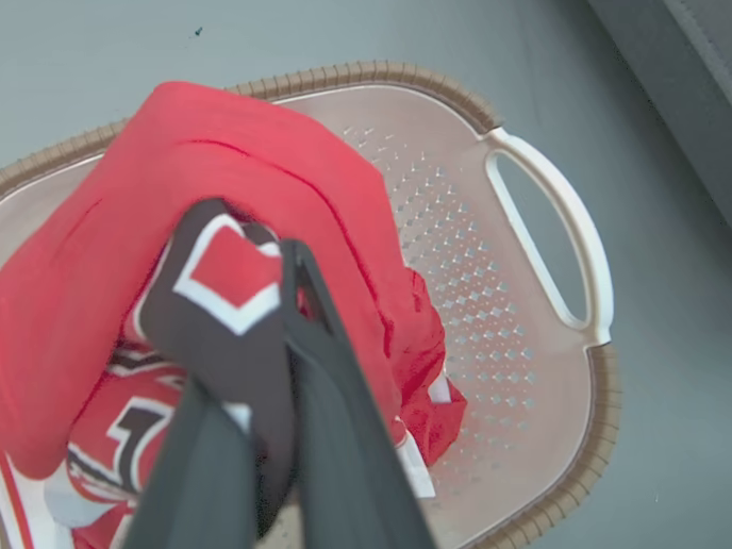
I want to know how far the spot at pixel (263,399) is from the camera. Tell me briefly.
The distance between the lens and the spot at pixel (263,399) is 69 millimetres.
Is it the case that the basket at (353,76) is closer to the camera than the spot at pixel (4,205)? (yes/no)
no
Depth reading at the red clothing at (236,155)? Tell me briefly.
Seen from the camera, the red clothing at (236,155) lies at a depth of 111 millimetres.
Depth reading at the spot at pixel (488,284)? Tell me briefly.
The spot at pixel (488,284) lies at roughly 313 millimetres from the camera.
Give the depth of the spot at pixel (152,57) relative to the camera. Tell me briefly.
In this image, the depth of the spot at pixel (152,57) is roughly 394 millimetres.
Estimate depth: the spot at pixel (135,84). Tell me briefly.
The depth of the spot at pixel (135,84) is 387 millimetres.
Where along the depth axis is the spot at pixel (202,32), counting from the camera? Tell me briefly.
The camera sees the spot at pixel (202,32) at a depth of 408 millimetres.
